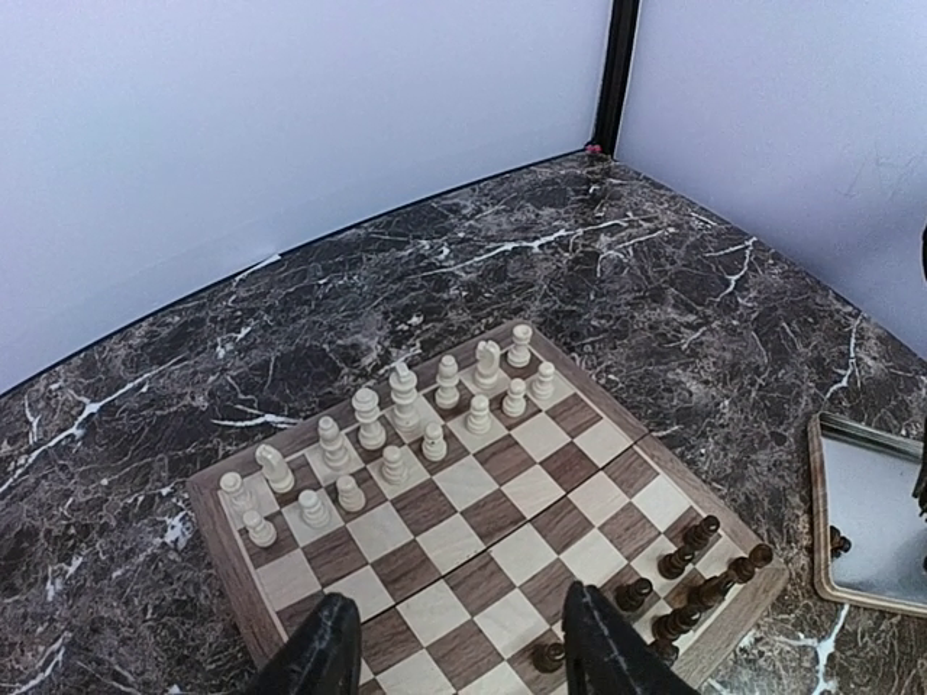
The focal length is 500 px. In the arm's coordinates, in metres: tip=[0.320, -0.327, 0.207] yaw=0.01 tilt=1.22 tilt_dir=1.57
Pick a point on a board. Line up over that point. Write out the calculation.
Board: at (458, 561)
Where the gripper would land: below the image
Gap right in the image ≈ 0.005 m
Gap up in the image ≈ 0.078 m
Image right, in the arm's axes = (cos(yaw), sin(yaw)) = (cos(0.01), sin(0.01)) = (1.000, 0.010)
Image up, in the arm's axes = (-sin(yaw), cos(yaw)) = (-0.010, 1.000)
Move = gap right × image right + gap up × image up = 0.005 × (1.000, 0.010) + 0.078 × (-0.010, 1.000) = (0.004, 0.078) m
Goal = tip + move = (0.320, -0.327) + (0.004, 0.078) = (0.324, -0.249) m
Length of the move = √(0.004² + 0.078²) = 0.078 m
Lined up before moving (within 0.02 m)? 0.078 ≥ 0.02, so no
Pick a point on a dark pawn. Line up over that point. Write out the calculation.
Dark pawn: at (632, 594)
Where the gripper would land: below the image
Gap right in the image ≈ 0.096 m
Gap up in the image ≈ 0.046 m
Image right, in the arm's axes = (cos(yaw), sin(yaw)) = (cos(0.01), sin(0.01)) = (1.000, 0.010)
Image up, in the arm's axes = (-sin(yaw), cos(yaw)) = (-0.010, 1.000)
Move = gap right × image right + gap up × image up = 0.096 × (1.000, 0.010) + 0.046 × (-0.010, 1.000) = (0.096, 0.047) m
Goal = tip + move = (0.320, -0.327) + (0.096, 0.047) = (0.416, -0.280) m
Length of the move = √(0.096² + 0.047²) = 0.107 m
Lined up before moving (within 0.02 m)? 0.107 ≥ 0.02, so no
